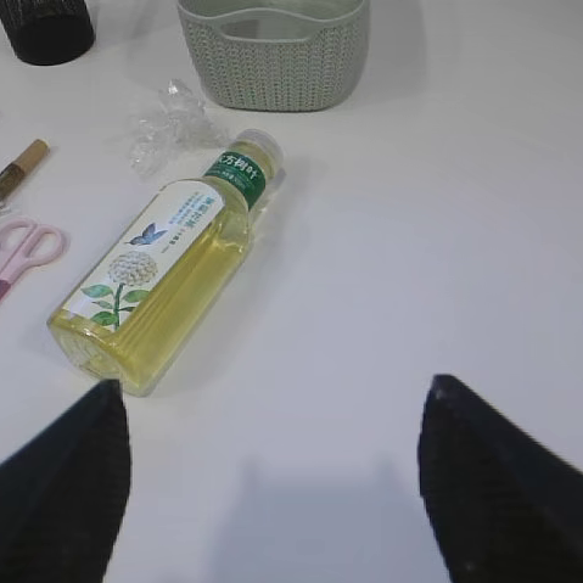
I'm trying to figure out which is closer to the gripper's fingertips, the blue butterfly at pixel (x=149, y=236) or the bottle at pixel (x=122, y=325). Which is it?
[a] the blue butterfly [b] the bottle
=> b
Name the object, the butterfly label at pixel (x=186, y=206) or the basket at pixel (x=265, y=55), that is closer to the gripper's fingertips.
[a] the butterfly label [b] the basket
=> a
